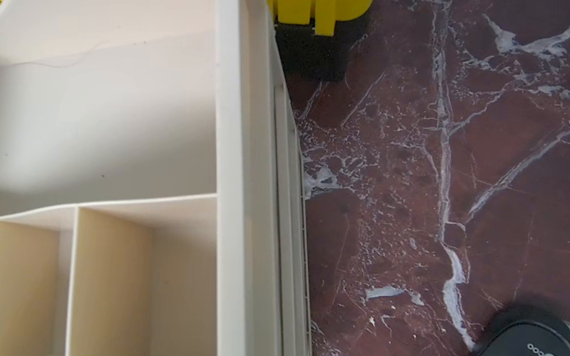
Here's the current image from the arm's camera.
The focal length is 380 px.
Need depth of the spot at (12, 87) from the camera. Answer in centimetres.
~18.0 cm.
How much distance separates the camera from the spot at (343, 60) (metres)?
~0.373 m.
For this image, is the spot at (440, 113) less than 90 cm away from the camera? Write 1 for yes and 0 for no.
1
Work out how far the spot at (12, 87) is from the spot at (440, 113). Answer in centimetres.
~35.9 cm.
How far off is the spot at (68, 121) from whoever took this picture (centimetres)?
~17.1 cm.
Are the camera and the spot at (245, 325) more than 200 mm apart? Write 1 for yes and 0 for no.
0
